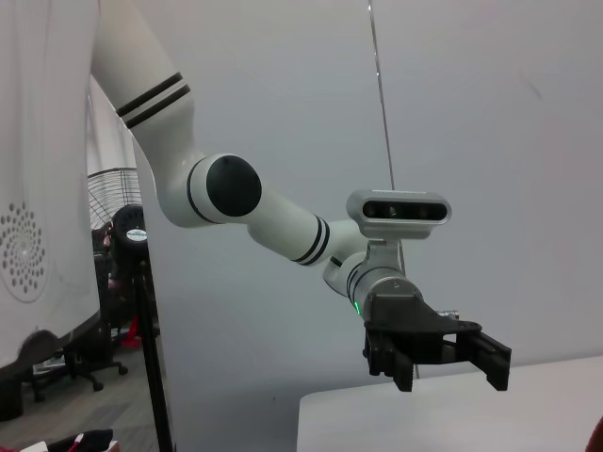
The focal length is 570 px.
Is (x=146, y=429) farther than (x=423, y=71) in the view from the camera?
Yes

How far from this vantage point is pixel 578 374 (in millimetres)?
879

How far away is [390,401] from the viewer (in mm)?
863

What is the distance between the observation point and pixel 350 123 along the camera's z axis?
2.961 feet

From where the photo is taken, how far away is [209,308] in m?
0.925

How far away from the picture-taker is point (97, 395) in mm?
3984

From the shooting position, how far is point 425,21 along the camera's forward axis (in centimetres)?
89.2

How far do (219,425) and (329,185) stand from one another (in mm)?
432

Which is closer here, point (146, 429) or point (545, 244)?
point (545, 244)

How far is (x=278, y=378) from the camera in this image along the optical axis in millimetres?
936

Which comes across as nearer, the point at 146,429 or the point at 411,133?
the point at 411,133

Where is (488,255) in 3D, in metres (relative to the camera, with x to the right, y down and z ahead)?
(0.292, 0.046, 0.927)

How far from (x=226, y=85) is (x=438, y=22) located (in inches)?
13.52

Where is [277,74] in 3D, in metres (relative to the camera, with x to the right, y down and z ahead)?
(-0.048, -0.238, 0.894)

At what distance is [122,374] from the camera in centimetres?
444.0

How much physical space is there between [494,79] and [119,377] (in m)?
4.108

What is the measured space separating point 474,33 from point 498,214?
0.939 feet

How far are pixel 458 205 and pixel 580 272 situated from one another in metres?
0.228

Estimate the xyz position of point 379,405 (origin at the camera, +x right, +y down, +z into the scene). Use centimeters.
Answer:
(10.6, 26.5, 85.1)

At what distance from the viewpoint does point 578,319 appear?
94.0 cm

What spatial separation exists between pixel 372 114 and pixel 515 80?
230 mm
